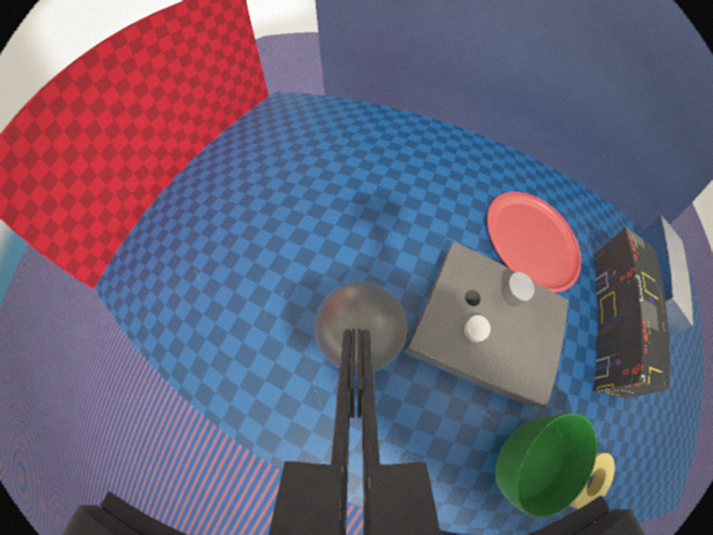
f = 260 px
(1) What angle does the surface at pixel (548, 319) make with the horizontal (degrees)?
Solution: 0
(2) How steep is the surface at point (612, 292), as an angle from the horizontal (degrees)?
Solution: 90
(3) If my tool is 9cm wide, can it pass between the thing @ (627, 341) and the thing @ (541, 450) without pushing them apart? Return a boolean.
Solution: False
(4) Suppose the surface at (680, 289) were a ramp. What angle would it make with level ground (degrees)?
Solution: 0
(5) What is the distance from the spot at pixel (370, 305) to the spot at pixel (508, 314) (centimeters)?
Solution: 13
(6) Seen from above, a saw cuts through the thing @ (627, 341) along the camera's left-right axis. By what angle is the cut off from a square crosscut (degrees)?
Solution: 25
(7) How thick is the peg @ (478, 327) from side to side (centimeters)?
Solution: 2
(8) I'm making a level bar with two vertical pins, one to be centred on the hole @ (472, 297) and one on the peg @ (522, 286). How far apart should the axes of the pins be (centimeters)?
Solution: 4
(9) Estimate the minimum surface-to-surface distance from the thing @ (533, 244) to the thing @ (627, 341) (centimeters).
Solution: 4
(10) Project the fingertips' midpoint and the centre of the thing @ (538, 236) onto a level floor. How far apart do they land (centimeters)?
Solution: 24
